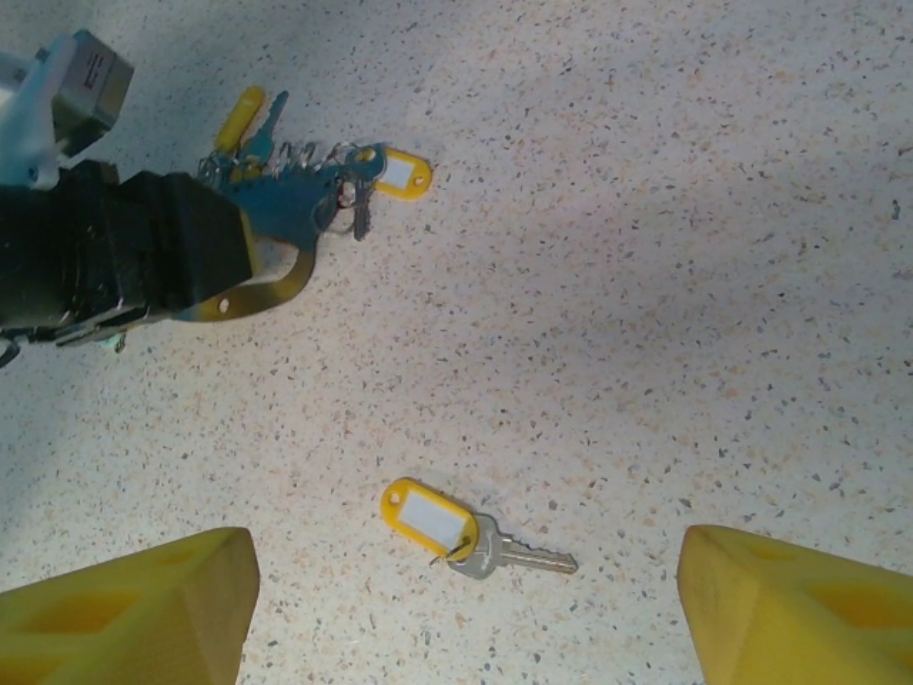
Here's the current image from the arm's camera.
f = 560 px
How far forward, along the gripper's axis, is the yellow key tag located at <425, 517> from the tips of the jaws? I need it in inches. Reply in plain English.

That'd be 5 inches.

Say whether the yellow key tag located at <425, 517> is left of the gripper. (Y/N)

Y

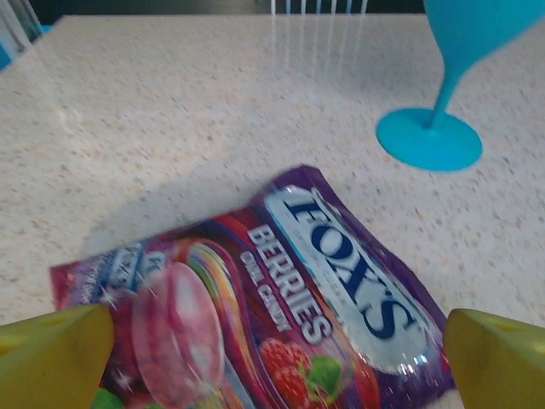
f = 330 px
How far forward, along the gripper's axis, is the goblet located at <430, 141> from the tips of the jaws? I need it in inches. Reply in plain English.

That'd be 7 inches.

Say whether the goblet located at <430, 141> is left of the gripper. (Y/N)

N

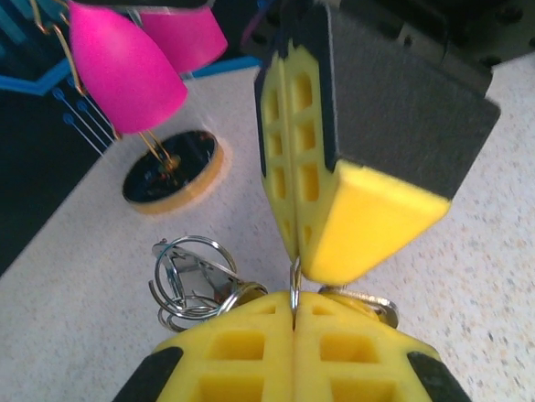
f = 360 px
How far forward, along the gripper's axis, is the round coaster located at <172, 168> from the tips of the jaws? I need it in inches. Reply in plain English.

That'd be 15 inches.

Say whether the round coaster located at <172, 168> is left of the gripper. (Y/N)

Y

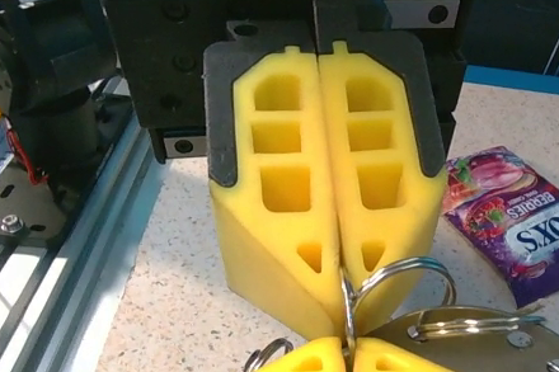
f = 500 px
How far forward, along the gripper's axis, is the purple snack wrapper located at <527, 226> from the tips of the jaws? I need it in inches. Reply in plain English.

That'd be 11 inches.

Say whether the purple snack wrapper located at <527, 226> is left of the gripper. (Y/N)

N

